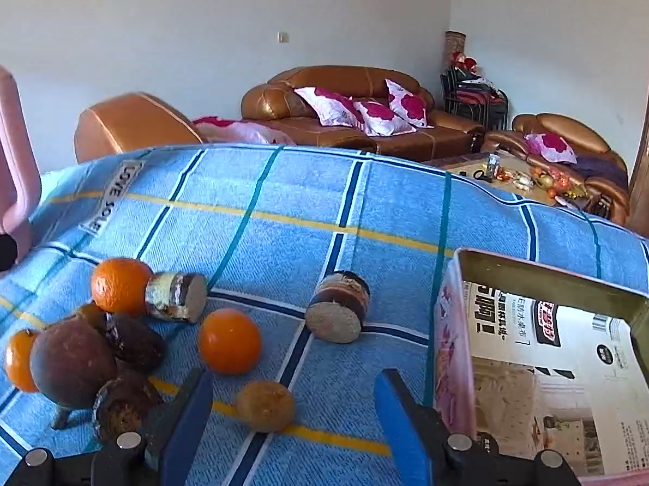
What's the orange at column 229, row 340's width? Looks like 3.4 cm.
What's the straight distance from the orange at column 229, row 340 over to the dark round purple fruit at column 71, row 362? Best guess: 8.3 cm.
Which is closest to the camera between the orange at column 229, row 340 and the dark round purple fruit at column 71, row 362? The dark round purple fruit sits closer.
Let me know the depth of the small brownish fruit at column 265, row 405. The camera is 14.5 cm from the small brownish fruit at column 265, row 405.
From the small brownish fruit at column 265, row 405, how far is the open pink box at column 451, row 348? The distance is about 9.3 cm.
